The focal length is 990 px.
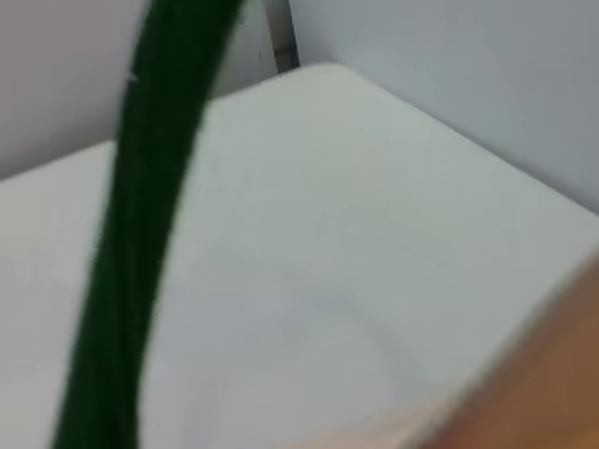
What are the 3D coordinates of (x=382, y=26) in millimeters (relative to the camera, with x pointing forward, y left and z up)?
(666, -56, 134)

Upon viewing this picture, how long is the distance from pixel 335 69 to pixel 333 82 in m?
0.022

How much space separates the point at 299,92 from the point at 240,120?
0.052 m

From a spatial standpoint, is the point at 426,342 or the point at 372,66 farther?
the point at 372,66

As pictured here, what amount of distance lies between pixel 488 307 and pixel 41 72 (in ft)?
1.249

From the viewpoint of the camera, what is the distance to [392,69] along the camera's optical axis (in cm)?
67.6

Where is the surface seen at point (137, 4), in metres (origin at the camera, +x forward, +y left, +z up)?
(0.716, 0.118, 0.162)

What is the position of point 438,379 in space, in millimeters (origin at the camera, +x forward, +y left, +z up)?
(442, -61, -68)

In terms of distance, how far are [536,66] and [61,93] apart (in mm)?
350

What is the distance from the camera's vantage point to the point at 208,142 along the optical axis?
66.8 centimetres

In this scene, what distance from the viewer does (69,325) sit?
52.2cm

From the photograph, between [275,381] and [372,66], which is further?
[372,66]

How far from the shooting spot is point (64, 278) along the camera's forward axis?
560 mm

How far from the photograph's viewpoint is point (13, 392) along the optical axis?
0.485 metres

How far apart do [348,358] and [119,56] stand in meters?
0.358

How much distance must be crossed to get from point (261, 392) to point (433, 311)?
9.3 centimetres

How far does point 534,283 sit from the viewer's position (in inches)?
19.18

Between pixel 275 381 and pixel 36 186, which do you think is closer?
pixel 275 381

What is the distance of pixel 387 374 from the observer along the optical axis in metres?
0.449

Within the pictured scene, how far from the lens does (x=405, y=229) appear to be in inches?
21.35

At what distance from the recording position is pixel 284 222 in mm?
569
